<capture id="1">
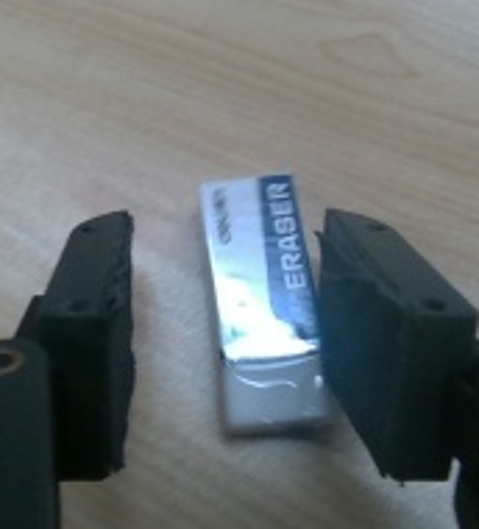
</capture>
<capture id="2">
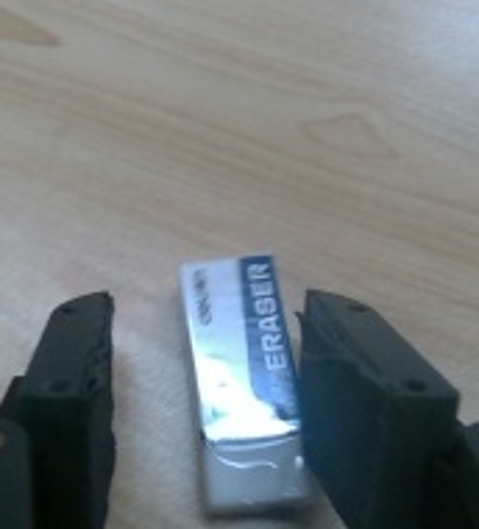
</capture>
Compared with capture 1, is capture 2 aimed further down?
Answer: no
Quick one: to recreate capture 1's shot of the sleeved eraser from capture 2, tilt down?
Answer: yes
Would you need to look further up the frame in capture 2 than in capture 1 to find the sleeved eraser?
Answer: no
